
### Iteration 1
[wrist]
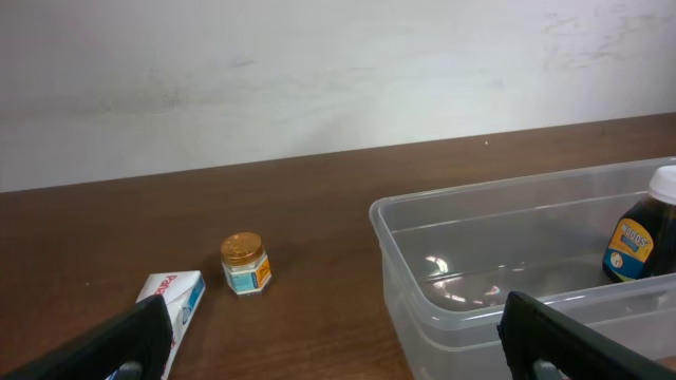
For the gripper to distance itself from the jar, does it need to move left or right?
right

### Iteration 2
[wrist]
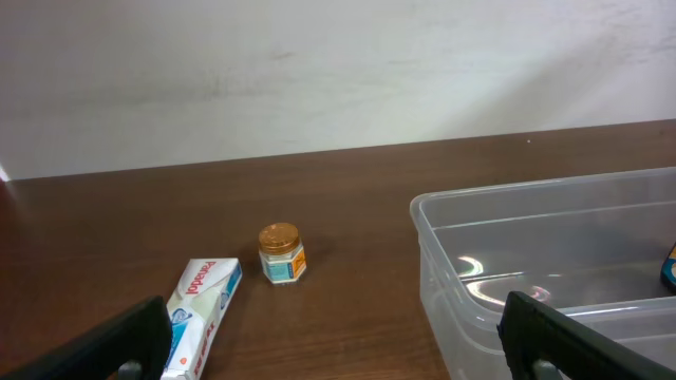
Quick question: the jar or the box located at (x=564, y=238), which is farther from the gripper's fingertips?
box
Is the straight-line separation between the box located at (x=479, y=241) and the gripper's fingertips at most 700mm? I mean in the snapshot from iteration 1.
yes
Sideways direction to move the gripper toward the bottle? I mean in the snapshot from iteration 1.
right
